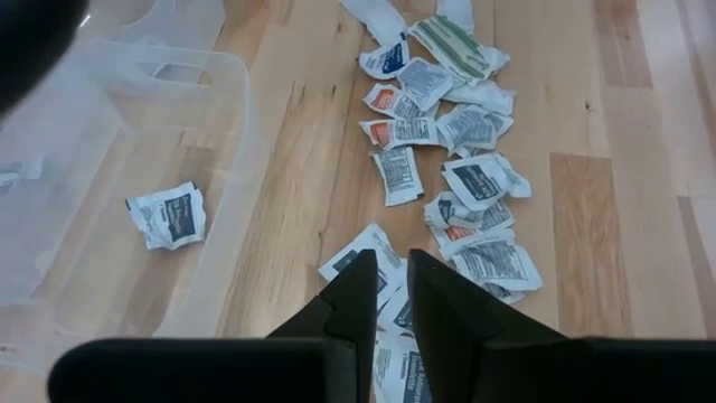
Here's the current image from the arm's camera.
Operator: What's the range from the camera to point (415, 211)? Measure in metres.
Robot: 0.270 m
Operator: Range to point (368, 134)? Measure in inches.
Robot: 11.4 in
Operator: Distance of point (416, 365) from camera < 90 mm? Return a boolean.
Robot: False
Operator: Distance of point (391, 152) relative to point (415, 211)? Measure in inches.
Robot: 1.9 in
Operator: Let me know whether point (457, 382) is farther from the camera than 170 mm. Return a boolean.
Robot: False
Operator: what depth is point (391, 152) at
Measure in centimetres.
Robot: 27.8 cm
